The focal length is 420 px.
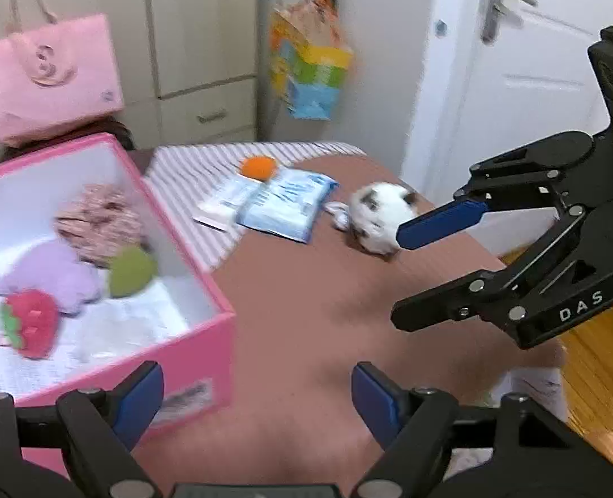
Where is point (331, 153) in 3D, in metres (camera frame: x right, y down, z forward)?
(0.039, -0.144, 0.625)

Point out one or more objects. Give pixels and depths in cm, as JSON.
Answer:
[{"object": "blue packet", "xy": [286, 199], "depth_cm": 48.8}, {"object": "pink-and-white striped cloth", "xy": [192, 171], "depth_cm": 56.0}, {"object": "white plush", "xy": [379, 216], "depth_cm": 41.9}, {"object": "pink box", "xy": [192, 352], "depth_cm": 23.4}, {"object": "orange ball", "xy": [258, 168], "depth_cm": 51.1}]

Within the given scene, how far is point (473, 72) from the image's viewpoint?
33.11 inches

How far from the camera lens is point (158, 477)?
0.822ft

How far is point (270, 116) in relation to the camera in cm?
136.4

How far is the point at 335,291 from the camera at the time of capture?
412 millimetres

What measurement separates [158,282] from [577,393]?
4.307 feet

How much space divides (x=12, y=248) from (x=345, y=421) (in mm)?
391

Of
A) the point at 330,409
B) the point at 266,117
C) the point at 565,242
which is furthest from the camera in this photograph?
the point at 266,117

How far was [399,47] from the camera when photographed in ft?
2.63

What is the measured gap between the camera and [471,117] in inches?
36.67

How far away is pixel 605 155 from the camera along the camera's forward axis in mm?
179

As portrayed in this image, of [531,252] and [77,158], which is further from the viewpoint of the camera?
[77,158]

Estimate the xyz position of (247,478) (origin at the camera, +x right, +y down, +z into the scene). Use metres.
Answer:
(-0.038, 0.159, 0.261)

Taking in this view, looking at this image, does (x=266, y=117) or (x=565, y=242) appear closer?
(x=565, y=242)

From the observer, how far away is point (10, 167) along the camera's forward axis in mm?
344

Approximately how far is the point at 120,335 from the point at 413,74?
0.74 meters

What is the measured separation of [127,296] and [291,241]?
185mm
